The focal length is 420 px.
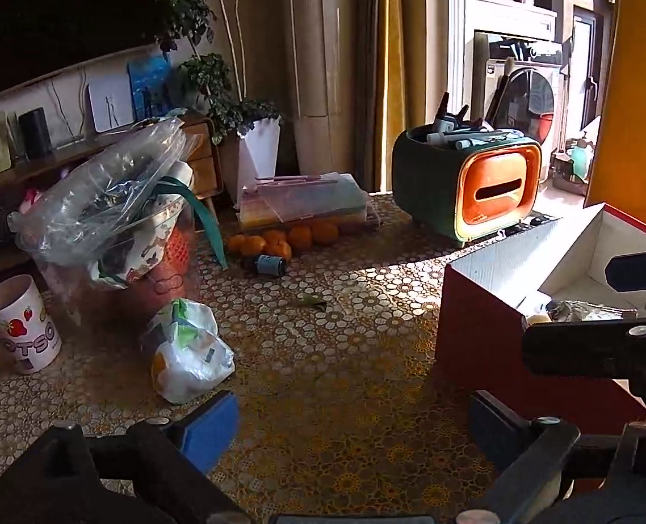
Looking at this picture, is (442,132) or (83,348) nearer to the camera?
(83,348)

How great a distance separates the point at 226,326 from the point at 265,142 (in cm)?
144.5

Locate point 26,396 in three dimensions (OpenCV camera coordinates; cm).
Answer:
(-34.3, 14.4, 38.2)

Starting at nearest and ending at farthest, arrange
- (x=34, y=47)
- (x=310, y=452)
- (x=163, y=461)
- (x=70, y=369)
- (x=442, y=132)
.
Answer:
1. (x=163, y=461)
2. (x=310, y=452)
3. (x=70, y=369)
4. (x=442, y=132)
5. (x=34, y=47)

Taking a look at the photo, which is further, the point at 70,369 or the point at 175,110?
the point at 175,110

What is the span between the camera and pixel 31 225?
0.378 metres

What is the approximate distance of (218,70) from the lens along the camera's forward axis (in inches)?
65.38

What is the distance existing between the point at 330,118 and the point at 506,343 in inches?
63.07

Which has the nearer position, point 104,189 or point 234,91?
point 104,189

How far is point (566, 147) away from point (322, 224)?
7.491 feet

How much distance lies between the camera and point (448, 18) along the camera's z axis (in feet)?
4.750

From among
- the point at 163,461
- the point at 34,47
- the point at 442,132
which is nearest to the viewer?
the point at 163,461

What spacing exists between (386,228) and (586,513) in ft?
1.986

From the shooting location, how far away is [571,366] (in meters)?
0.117

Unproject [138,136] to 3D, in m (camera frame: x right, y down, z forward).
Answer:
(-0.214, -0.147, 0.445)

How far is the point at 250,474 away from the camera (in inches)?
11.96

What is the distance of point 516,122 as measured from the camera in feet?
6.046

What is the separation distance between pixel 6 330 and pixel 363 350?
0.404 meters

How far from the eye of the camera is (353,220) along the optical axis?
2.044ft

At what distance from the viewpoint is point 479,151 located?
0.500m

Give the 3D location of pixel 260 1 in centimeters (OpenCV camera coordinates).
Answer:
(-29.0, -114.1, 159.8)

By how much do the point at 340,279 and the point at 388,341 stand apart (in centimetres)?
12.9

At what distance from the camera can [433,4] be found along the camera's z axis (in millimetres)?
1426
